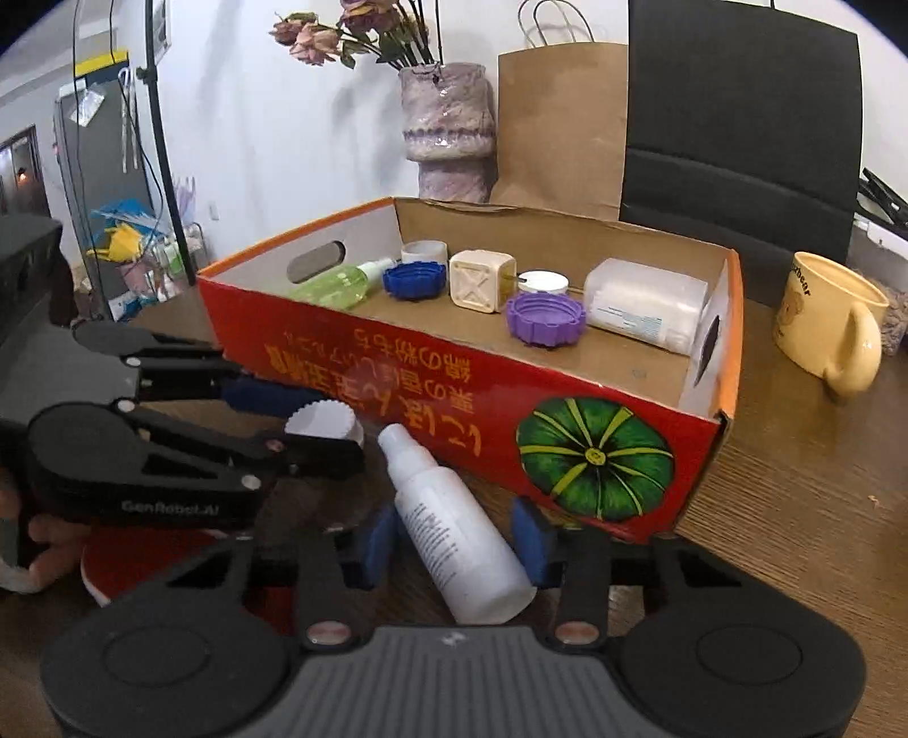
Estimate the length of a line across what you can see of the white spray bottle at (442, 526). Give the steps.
Physical size ~ 2.5 cm
Endpoints: (413, 544), (479, 504)
Size in the image = sqrt((479 - 413)**2 + (544 - 504)**2) = 77 px
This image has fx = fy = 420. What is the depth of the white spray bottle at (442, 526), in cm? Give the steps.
Depth = focal length * physical size / size in the image = 420 * 2.5 / 77 = 13.6 cm
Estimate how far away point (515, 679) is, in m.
0.047
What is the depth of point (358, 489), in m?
0.190
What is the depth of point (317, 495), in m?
0.188
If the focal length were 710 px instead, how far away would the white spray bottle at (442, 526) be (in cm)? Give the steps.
Depth = focal length * physical size / size in the image = 710 * 2.5 / 77 = 23.1 cm
